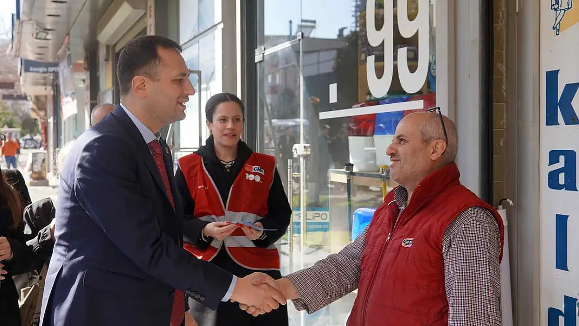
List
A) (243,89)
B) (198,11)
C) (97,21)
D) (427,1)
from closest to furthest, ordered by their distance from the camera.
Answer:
(427,1) < (243,89) < (198,11) < (97,21)

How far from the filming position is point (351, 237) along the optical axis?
375 centimetres

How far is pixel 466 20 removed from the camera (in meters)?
2.58

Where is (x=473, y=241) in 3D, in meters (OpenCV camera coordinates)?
(0.54, 0.23, 1.76)

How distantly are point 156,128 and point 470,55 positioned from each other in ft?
4.57

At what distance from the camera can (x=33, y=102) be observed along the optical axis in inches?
1651

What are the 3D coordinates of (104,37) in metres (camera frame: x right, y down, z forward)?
(-3.87, -2.62, 12.47)

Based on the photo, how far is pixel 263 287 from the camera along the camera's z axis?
219 cm

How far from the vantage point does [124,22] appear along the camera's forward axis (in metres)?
10.1

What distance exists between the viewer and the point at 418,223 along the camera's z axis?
190 cm

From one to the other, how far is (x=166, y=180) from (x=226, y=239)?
979 mm

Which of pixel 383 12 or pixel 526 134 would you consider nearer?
pixel 526 134

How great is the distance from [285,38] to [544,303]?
2.98 meters

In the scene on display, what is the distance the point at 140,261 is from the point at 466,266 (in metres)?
0.94

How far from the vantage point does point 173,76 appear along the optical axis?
192 cm

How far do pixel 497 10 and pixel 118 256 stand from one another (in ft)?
6.04

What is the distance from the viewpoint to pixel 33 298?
3033 millimetres

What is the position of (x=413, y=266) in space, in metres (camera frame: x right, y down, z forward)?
(0.38, 0.32, 1.84)

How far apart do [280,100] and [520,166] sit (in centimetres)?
260

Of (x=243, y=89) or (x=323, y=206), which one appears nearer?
(x=323, y=206)

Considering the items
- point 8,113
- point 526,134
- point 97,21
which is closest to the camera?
point 526,134

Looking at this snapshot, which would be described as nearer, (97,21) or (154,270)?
(154,270)

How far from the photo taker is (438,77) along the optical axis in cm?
271
